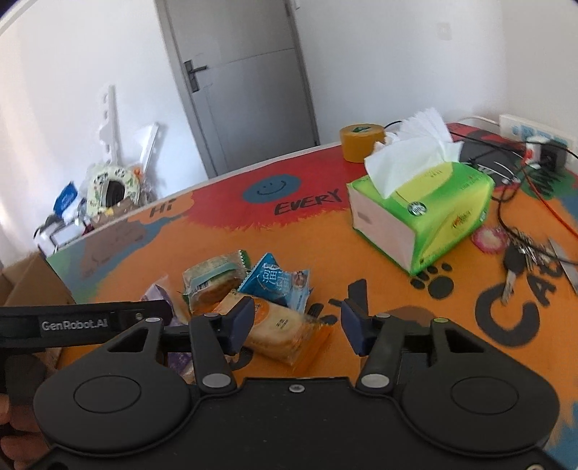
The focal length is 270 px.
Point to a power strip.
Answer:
[531,134]

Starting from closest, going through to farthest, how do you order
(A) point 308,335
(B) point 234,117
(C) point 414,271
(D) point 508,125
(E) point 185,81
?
(A) point 308,335, (C) point 414,271, (D) point 508,125, (E) point 185,81, (B) point 234,117

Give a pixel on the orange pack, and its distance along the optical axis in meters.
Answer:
(282, 331), 0.183 meters

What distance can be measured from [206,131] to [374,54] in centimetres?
124.9

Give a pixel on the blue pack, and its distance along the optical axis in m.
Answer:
(276, 284), 0.217 m

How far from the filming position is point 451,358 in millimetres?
60

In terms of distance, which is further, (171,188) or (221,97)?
(171,188)

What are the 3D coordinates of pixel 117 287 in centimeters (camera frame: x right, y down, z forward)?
(-24.2, 6.6, 30.3)

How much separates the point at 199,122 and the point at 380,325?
6.165ft

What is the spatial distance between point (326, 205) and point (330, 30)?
4.053 ft

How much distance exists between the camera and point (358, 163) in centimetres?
43.8

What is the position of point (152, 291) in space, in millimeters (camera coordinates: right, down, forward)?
(-140, 51, 233)

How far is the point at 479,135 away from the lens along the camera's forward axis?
1.544ft

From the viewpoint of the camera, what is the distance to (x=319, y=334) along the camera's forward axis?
0.194 metres

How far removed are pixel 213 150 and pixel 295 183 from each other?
157.0cm

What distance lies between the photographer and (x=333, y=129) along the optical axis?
5.227 ft

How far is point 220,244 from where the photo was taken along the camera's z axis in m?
0.330

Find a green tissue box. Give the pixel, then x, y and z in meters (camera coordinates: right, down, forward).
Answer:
[423,210], at (0.101, -0.023, 0.199)

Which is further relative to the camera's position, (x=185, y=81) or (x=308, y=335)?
(x=185, y=81)

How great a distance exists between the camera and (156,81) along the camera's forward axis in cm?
137.9

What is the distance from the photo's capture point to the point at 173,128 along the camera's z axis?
1592 millimetres
